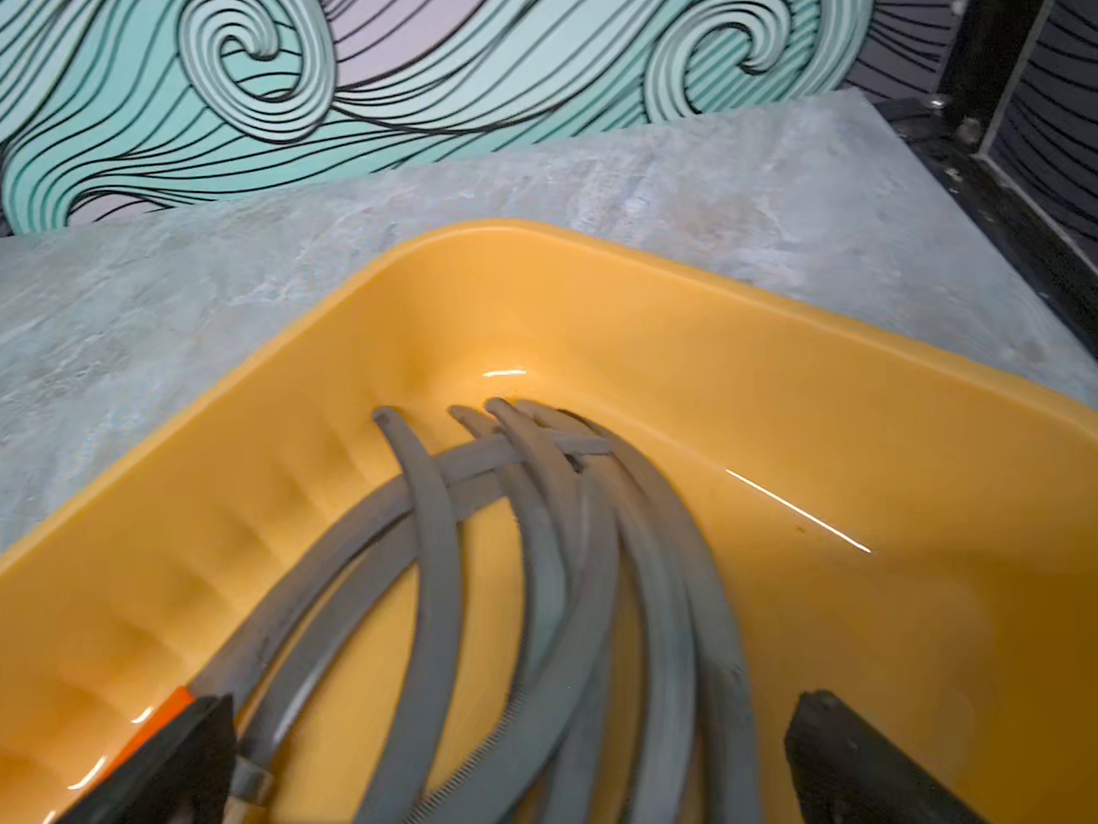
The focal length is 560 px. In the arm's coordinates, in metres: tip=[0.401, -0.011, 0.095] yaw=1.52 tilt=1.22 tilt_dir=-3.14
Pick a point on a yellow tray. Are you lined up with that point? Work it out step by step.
Yellow tray: at (984, 567)
Going straight down, the gripper lands at: (544, 811)
Offset right in the image ≈ 0.126 m
Offset up in the image ≈ 0.048 m
Image right, in the arm's axes = (cos(yaw), sin(yaw)) = (cos(1.52), sin(1.52)) = (0.051, 0.999)
Image up, in the arm's axes = (-sin(yaw), cos(yaw)) = (-0.999, 0.051)
Move = offset right · image right + offset up · image up = 0.126 · (0.051, 0.999) + 0.048 · (-0.999, 0.051) = (-0.042, 0.128) m
New position = tip + move = (0.401, -0.011) + (-0.042, 0.128) = (0.359, 0.117) m
Distance to move = √((-0.042)² + 0.128²) = 0.135 m
Lined up (within 0.02 m)? 0.135 ≥ 0.02, so no
